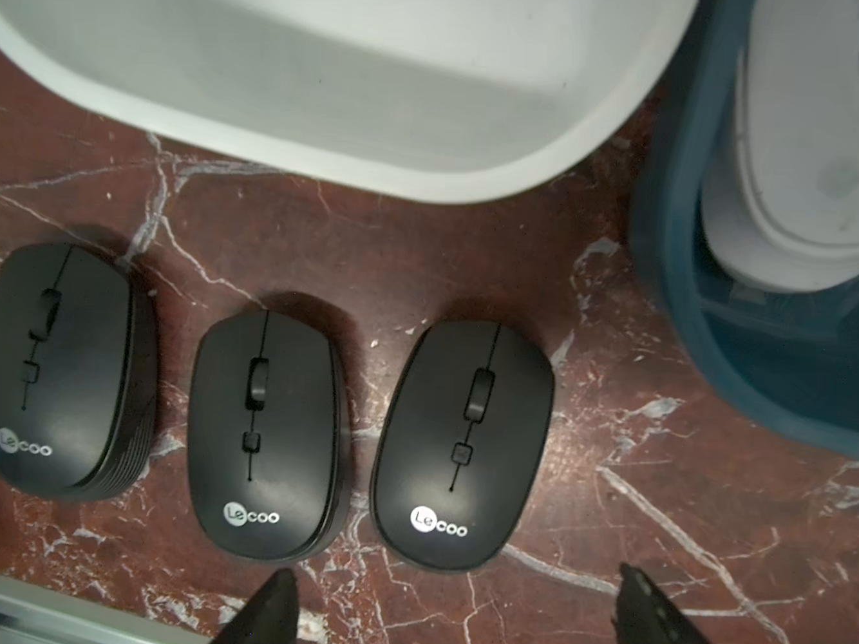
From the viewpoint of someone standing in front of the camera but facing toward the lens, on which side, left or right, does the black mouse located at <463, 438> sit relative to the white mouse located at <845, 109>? right
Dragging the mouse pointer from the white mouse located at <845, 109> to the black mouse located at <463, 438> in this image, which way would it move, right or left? left
